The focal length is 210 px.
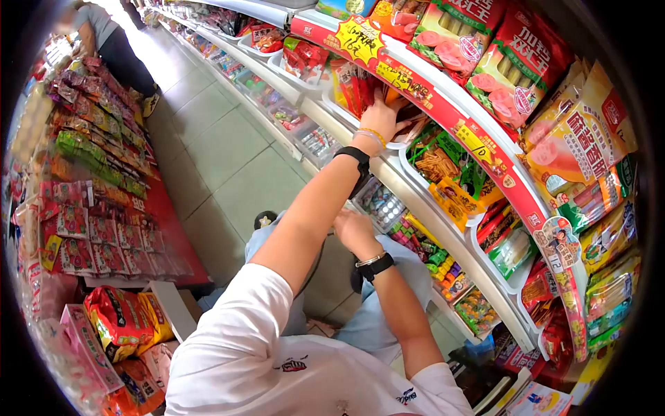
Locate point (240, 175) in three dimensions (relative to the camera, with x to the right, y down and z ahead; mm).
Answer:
(-450, -144, 1038)

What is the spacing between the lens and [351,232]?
1.257 feet

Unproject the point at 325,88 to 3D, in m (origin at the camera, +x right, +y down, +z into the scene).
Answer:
(-0.004, -0.296, 0.491)

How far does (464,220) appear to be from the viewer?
0.349 meters

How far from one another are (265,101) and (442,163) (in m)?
0.733

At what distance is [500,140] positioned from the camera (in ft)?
0.682

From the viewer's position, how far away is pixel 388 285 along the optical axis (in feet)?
1.125

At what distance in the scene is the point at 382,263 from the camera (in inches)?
14.08

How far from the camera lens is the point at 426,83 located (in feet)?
0.776

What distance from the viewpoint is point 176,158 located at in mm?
986

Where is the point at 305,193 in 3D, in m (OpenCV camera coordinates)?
(-0.030, -0.013, 0.290)

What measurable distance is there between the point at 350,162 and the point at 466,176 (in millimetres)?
271

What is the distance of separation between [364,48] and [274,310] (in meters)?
0.375

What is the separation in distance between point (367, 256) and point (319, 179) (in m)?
0.163

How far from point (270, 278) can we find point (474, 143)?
12.21 inches

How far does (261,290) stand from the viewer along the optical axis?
20.1 centimetres

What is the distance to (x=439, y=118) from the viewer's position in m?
0.254

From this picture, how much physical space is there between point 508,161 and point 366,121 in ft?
0.940
